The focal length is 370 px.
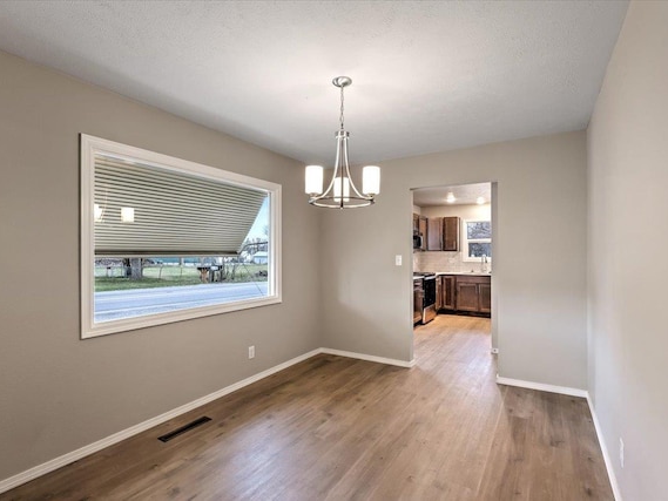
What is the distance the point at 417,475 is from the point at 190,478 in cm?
136

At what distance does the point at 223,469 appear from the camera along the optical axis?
7.52 ft

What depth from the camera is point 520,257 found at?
3.76 m

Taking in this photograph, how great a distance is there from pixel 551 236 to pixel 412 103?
1.93 m

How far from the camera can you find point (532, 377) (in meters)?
3.72

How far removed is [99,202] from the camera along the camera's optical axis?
2.65m

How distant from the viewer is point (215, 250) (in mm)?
3737

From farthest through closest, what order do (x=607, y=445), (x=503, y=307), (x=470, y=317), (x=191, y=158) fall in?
(x=470, y=317) > (x=503, y=307) > (x=191, y=158) > (x=607, y=445)

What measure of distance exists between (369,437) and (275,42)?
2.66 m

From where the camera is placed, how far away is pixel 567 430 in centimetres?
284

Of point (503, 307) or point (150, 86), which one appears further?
point (503, 307)

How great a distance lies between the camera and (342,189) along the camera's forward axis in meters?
2.54

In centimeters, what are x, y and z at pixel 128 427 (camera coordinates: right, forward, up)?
(-151, 270, -130)

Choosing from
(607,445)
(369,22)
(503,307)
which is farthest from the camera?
(503,307)

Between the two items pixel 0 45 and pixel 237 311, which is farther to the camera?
pixel 237 311

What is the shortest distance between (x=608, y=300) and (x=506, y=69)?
1580mm

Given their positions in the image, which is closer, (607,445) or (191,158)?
(607,445)

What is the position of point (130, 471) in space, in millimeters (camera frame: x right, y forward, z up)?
(-1250, 2263, -1357)

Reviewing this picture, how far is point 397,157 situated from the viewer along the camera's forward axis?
4.42 meters

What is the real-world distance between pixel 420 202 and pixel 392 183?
3716mm

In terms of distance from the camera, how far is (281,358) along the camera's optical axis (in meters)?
4.25

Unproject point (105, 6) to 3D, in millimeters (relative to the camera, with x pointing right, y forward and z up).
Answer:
(-1083, 1737, 1155)

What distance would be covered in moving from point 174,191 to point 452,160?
2882mm
